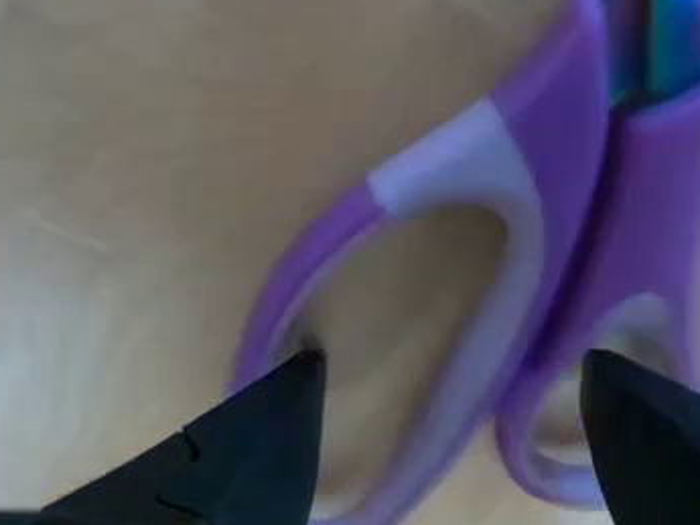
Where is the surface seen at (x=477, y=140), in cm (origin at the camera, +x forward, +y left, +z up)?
(8.5, -1.7, 1.6)

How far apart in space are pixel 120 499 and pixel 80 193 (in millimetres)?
45

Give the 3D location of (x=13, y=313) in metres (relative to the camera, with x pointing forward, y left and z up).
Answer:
(0.099, 0.050, -0.008)

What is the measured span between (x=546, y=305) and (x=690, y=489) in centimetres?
3.5

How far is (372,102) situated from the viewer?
85mm

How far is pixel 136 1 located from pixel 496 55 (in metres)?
0.04

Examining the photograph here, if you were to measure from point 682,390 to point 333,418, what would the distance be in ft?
0.18

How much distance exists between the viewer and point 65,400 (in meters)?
0.11

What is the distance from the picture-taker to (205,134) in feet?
0.28

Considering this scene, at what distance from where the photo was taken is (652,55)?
0.08m

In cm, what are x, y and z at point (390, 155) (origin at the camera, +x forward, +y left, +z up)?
(8.9, -0.6, 1.4)

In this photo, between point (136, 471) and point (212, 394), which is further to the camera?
point (212, 394)

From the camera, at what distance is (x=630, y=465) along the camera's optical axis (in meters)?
0.08

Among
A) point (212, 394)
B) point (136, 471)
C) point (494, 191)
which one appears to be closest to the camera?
point (136, 471)

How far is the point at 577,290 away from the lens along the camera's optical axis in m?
0.10

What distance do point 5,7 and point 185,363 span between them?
0.181 feet

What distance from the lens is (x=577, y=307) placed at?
0.10 m

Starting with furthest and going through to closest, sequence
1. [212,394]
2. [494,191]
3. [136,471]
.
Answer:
1. [212,394]
2. [494,191]
3. [136,471]

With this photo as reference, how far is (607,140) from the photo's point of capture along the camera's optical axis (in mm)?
88

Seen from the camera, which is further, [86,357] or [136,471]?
[86,357]

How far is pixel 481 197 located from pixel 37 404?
0.08 m

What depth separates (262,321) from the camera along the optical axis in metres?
0.10

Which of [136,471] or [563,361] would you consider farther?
[563,361]
